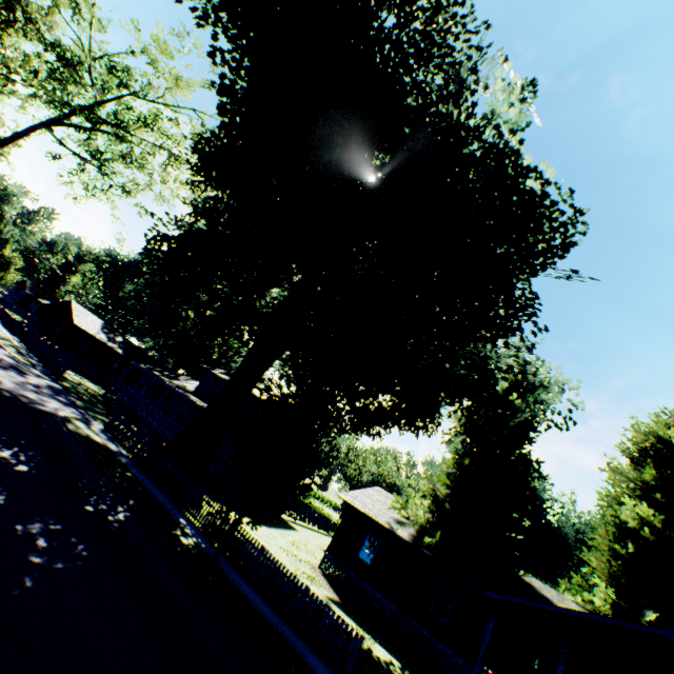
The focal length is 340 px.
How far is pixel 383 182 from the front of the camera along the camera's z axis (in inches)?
627

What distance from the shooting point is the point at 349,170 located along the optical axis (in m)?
15.8

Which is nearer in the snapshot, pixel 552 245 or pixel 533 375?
pixel 552 245

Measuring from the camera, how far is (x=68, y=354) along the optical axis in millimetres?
38688

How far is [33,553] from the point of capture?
298 inches

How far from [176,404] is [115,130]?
87.2 feet

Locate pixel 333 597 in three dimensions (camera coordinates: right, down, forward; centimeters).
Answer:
(-20, 1410, 1823)

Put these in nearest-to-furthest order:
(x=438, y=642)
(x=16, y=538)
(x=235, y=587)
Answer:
1. (x=16, y=538)
2. (x=235, y=587)
3. (x=438, y=642)

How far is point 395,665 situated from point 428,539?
6.50 meters

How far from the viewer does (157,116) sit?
23.9 meters

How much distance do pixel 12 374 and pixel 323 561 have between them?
23206mm

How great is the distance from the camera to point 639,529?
82.0 feet

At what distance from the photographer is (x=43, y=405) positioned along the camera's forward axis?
18.7 metres

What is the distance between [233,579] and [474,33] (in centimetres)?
2250

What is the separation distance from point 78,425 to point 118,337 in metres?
35.5

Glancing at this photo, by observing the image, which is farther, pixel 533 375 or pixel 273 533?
pixel 273 533

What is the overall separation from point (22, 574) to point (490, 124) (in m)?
22.0

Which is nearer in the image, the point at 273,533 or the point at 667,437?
the point at 273,533

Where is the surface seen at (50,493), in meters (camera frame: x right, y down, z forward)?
(-8.88, 4.84, 10.43)

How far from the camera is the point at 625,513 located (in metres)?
26.5

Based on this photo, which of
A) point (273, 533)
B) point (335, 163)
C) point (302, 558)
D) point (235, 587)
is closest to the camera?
point (235, 587)

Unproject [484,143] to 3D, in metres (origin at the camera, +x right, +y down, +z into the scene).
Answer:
(7.27, -9.50, 16.56)

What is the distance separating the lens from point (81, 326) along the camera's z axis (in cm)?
4175
